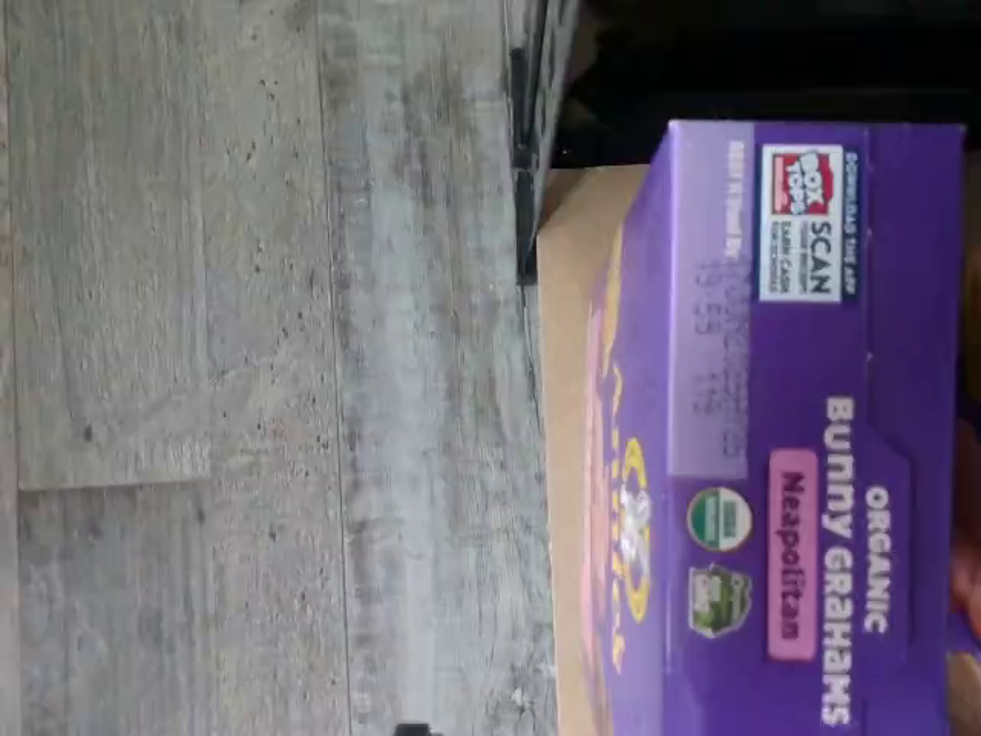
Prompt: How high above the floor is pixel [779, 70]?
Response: around 135 mm

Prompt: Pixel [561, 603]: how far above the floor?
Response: around 69 mm

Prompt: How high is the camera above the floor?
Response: around 418 mm

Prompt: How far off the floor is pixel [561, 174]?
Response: around 74 mm

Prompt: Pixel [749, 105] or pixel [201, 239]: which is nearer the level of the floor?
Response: pixel [201, 239]

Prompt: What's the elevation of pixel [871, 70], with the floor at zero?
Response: around 134 mm

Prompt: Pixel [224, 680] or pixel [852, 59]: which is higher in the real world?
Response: pixel [852, 59]

